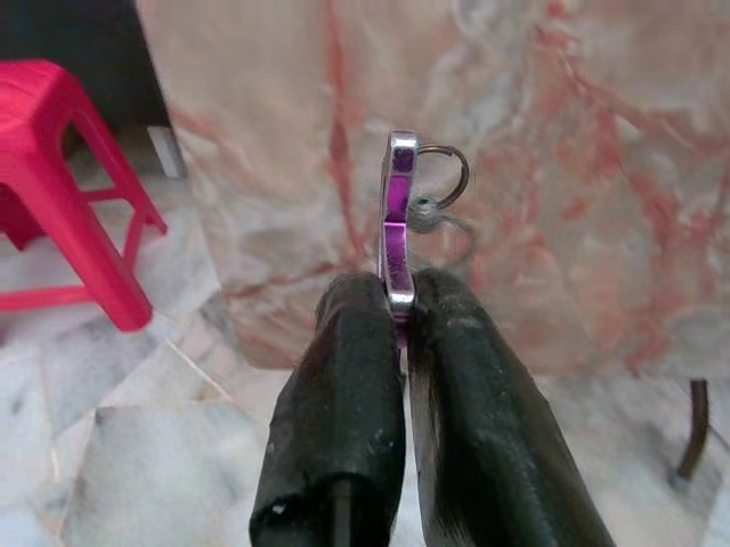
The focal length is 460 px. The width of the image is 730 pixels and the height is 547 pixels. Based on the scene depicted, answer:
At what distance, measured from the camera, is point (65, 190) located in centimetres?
78.9

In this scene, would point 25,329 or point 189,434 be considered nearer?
point 189,434

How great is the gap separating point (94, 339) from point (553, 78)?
979 millimetres

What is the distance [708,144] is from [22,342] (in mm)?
1175

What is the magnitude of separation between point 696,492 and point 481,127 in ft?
2.49

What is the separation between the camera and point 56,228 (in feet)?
2.61

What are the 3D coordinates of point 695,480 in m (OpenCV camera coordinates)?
(0.551, 0.359, 0.763)

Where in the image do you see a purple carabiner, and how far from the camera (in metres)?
(395,217), 0.103 metres

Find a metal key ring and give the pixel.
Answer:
(444,178)

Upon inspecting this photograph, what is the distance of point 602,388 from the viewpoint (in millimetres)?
877

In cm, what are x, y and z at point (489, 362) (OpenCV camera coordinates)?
(1.8, 1.4, 6.4)

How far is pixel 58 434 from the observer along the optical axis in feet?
2.71

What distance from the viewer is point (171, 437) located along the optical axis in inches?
32.30

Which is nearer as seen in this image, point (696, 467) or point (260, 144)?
point (260, 144)

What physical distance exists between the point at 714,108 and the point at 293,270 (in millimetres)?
395

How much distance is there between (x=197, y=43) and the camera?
34.0cm

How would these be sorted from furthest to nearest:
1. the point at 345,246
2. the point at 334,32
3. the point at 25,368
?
the point at 25,368 → the point at 345,246 → the point at 334,32

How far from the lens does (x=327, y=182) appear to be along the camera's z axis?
1.368 feet

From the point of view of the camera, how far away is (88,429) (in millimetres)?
833
